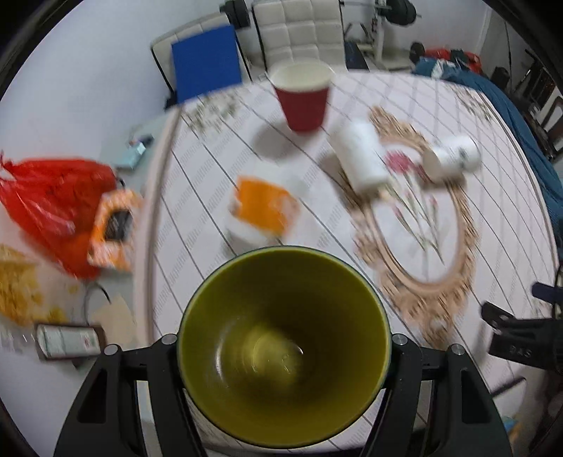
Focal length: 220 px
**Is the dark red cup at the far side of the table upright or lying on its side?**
Upright

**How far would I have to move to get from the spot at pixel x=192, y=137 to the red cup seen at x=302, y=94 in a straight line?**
243 millimeters.

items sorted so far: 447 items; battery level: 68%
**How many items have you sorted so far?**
447 items

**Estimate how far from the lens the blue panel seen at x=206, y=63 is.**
632 millimeters.

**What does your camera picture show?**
It shows a cloth-covered table with a few cup-like items on it, and your wrist camera's gripper at the bottom next to a large round olive-green object.

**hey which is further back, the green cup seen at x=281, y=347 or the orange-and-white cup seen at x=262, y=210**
The orange-and-white cup.

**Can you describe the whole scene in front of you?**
I see a table with a patterned white cloth, with a round olive-green object close to my gripper and several smaller red, orange and white items further back. Light-coloured chairs stand behind the table, and a red plastic bag and other packages are off to the left. Dark dumbbells and a blue cloth are on the right.

